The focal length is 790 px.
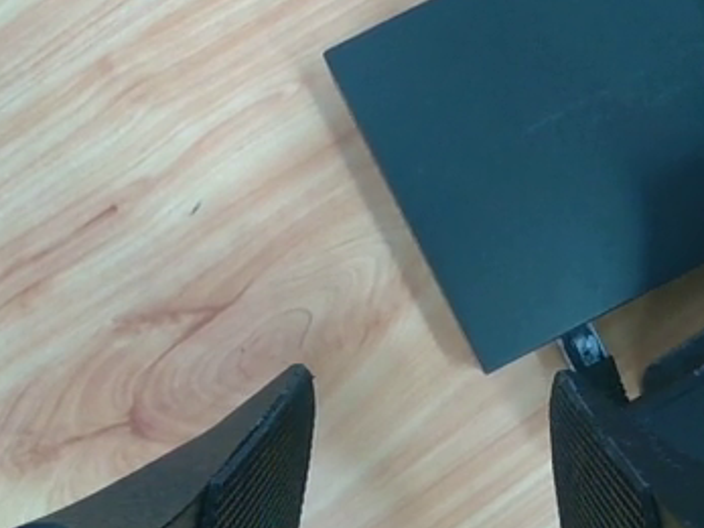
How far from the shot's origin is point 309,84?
246 mm

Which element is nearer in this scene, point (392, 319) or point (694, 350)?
point (694, 350)

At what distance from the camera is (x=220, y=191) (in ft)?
0.81

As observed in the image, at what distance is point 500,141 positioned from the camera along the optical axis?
215 mm

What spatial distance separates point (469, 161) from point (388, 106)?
27 millimetres

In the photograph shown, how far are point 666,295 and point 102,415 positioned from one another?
0.17 metres

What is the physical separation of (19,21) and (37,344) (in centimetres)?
9.9

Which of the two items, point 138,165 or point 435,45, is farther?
point 138,165

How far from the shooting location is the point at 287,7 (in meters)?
0.25

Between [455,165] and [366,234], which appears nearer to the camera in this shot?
[455,165]

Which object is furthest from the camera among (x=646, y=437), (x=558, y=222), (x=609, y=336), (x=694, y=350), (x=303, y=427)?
(x=609, y=336)

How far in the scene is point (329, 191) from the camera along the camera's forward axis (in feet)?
0.80

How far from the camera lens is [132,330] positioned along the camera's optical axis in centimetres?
24.6

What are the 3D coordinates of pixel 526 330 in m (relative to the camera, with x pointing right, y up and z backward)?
(0.047, -0.018, -0.211)

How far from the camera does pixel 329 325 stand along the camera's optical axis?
0.24 m

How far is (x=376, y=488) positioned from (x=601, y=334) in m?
0.08

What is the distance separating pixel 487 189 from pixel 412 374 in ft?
0.20

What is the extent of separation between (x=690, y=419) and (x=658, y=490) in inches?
3.74

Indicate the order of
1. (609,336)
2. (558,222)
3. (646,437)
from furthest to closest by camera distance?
(609,336) > (558,222) > (646,437)

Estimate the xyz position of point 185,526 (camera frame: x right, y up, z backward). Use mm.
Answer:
(-16, -26, -80)

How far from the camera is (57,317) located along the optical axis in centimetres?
24.8

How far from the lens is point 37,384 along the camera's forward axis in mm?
247

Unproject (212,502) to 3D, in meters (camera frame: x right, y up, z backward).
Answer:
(-0.015, -0.026, -0.087)
